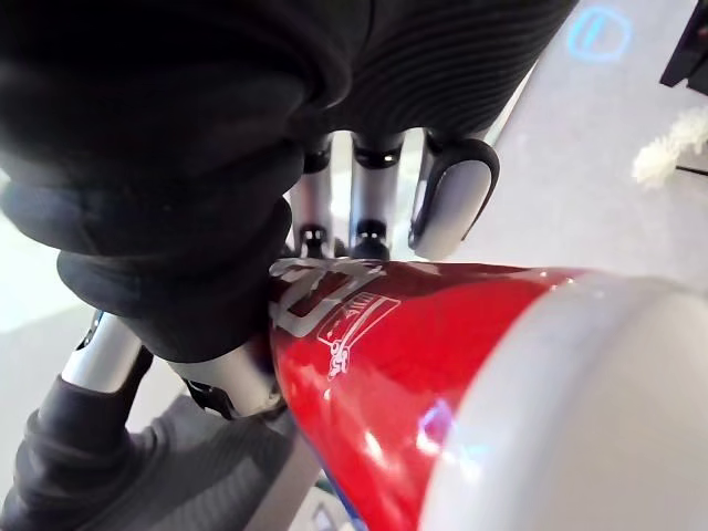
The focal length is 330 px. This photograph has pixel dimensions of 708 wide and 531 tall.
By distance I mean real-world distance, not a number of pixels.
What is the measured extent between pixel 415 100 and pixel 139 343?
142mm

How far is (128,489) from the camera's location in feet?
0.484

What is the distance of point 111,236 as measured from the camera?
0.172 ft

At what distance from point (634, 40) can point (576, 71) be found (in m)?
0.057

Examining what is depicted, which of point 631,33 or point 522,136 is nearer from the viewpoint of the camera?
point 631,33

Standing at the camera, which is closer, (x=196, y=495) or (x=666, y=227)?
(x=196, y=495)

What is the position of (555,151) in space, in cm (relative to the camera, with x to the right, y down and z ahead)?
(27.5, -16.7, 43.6)

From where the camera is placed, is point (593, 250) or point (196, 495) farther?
point (593, 250)

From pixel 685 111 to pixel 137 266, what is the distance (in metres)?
0.504

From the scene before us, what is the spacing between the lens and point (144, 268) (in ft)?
0.198

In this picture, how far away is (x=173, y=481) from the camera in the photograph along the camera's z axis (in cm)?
15.3

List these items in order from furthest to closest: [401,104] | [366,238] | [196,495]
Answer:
[196,495] > [366,238] > [401,104]

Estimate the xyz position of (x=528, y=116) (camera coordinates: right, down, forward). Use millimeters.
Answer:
(244, -216, 444)

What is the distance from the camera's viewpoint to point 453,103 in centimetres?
7.0

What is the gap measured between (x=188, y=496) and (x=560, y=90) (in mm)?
535

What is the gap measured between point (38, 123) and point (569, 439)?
75mm

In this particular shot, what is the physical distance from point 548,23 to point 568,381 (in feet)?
0.214

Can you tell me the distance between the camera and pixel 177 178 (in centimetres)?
4.9

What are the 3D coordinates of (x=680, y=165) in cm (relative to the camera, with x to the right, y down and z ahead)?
(36.0, -12.2, 35.3)

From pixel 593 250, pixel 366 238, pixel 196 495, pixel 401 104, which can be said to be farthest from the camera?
pixel 593 250

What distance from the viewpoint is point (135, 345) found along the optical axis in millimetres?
142

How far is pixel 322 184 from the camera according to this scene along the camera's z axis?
0.388 ft

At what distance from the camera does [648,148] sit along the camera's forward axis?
36.8 cm
